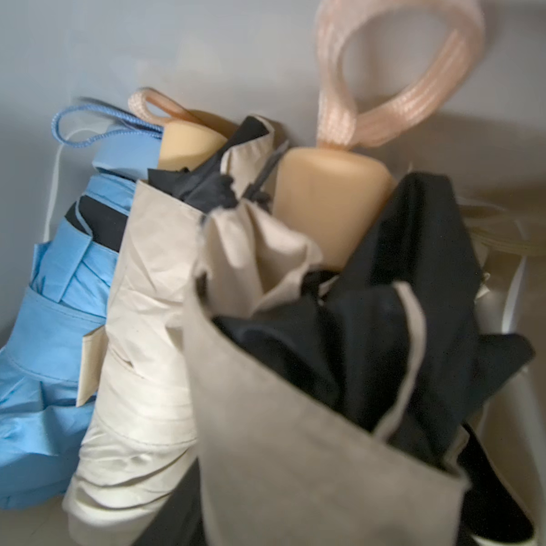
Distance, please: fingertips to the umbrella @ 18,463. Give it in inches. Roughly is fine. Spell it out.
five inches
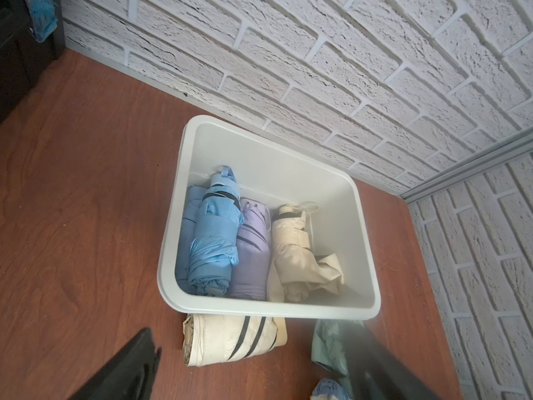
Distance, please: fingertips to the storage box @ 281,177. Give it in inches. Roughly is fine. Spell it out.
twelve inches
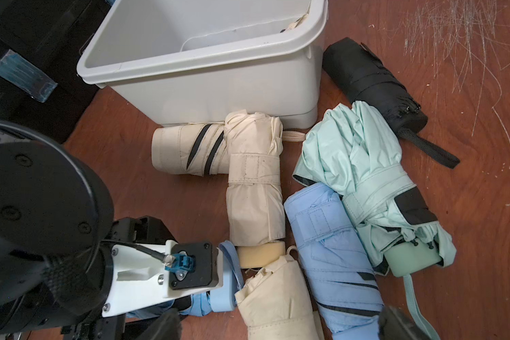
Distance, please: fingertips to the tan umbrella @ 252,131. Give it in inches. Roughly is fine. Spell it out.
eight inches
